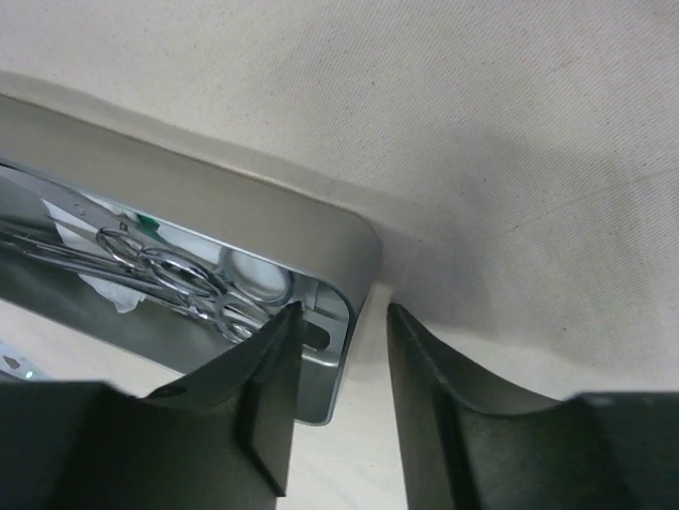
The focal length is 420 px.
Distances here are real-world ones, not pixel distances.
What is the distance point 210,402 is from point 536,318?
0.340 feet

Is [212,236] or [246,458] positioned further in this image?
[212,236]

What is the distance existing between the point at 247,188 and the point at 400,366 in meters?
0.07

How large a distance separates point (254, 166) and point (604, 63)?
0.09 m

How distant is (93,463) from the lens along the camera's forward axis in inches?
1.33

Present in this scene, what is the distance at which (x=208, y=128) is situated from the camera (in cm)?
12.6

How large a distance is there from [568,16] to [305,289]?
105mm

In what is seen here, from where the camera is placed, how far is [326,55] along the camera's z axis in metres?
0.10

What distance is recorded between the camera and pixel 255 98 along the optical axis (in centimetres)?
11.4

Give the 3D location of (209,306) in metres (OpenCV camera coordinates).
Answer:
(-0.052, 0.021, 0.170)

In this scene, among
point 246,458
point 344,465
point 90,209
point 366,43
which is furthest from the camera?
point 344,465

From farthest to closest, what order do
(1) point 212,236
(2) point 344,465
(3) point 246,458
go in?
1. (2) point 344,465
2. (1) point 212,236
3. (3) point 246,458

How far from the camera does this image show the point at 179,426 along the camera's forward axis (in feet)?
0.15

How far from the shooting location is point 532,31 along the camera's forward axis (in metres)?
0.08

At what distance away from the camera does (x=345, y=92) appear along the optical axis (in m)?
0.10

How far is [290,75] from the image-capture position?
10.6 cm

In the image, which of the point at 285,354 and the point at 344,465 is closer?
the point at 285,354

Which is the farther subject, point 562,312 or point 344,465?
point 344,465

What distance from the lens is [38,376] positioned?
1.156ft

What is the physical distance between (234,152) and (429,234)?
6.4 cm

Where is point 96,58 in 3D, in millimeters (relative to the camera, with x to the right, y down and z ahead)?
(-71, -57, 124)

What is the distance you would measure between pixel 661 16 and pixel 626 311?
0.07m

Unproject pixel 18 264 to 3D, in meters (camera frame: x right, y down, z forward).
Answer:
(-0.149, 0.004, 0.196)
